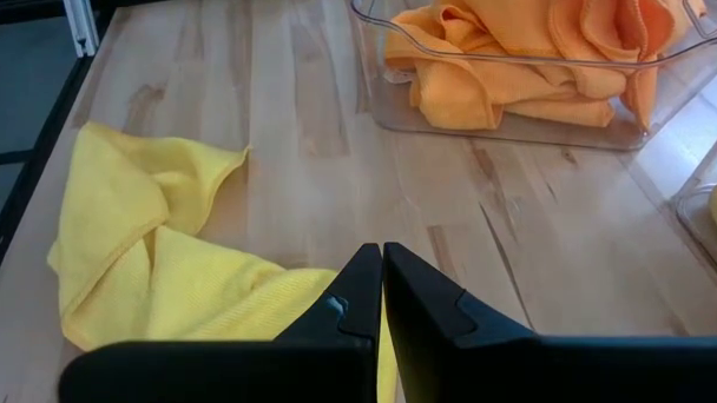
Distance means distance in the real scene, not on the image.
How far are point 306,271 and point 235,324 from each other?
0.052 m

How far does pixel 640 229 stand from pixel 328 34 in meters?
0.354

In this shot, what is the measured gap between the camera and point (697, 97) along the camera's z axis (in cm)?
34.0

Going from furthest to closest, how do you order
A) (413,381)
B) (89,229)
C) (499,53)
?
(499,53), (89,229), (413,381)

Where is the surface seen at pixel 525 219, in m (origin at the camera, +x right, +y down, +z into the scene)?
(0.120, 0.013, 0.278)

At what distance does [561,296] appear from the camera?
0.800ft

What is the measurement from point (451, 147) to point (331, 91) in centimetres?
13.2

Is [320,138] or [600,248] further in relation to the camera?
[320,138]

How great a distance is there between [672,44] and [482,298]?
25.2cm

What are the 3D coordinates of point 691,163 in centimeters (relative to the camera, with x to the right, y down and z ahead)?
(25.9, -3.0, 29.8)

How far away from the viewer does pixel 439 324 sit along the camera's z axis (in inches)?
2.56

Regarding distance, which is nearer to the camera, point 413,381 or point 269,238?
point 413,381

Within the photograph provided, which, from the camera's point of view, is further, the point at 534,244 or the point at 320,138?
the point at 320,138

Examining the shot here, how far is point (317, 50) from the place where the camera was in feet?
1.375

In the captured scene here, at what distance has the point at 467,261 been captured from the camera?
262mm

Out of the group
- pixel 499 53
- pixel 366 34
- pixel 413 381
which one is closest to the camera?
pixel 413 381

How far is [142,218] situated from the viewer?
263mm

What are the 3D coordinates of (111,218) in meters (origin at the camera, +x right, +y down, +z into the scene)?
(-0.166, 0.011, 0.254)

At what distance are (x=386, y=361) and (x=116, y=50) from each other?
0.465 metres

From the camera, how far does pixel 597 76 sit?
0.297 m

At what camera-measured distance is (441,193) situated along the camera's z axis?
296mm

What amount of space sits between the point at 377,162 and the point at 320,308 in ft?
0.841

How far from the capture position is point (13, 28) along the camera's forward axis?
48.9 cm
